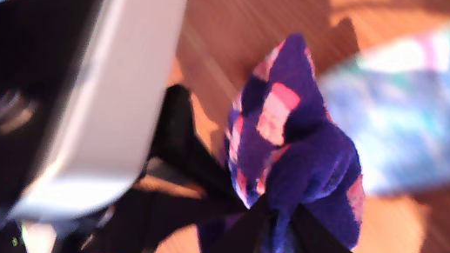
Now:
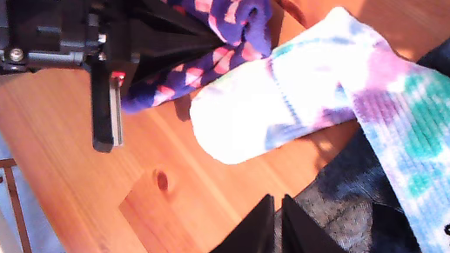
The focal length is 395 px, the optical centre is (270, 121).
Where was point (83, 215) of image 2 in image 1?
hidden
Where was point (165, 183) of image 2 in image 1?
hidden
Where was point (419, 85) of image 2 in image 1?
out of view
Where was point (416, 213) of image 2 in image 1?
out of view
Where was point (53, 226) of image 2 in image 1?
hidden
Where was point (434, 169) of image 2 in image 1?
out of view
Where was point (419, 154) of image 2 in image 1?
out of view
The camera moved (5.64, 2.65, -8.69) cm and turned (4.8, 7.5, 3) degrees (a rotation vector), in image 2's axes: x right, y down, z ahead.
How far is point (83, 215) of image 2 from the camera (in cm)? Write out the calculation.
Match in image 1: hidden, so can't triangulate
Estimated depth: about 39.0 cm
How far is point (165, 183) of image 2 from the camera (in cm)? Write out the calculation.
Match in image 1: hidden, so can't triangulate
Estimated depth: about 34.5 cm
